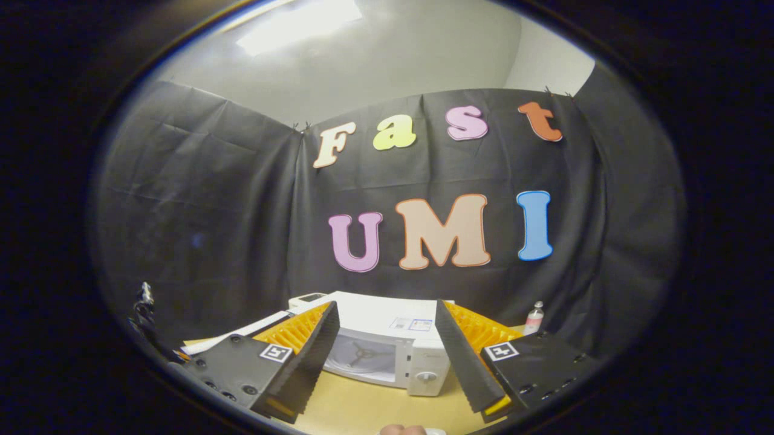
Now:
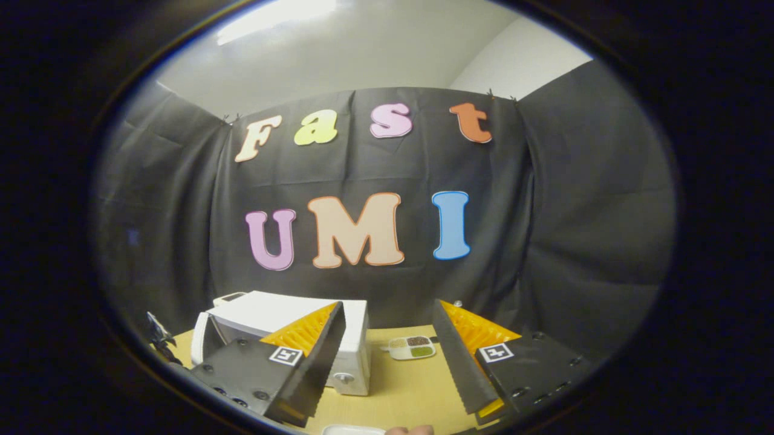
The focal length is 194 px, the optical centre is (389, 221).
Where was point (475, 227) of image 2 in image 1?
[557, 227]
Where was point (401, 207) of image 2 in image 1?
[487, 208]
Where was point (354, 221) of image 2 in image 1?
[442, 222]
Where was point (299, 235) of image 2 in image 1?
[386, 238]
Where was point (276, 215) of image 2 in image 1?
[361, 218]
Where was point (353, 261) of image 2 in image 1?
[440, 262]
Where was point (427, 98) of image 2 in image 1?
[494, 99]
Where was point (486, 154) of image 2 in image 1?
[560, 152]
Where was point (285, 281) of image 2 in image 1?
[371, 283]
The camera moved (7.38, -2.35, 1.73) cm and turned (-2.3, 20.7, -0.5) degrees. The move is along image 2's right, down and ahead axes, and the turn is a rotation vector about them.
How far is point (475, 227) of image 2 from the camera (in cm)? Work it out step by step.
In image 1: (557, 227)
Lens distortion: too large to triangulate
Depth: about 77.9 cm
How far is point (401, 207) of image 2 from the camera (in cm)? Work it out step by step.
In image 1: (487, 208)
Lens distortion: too large to triangulate
Depth: about 76.6 cm
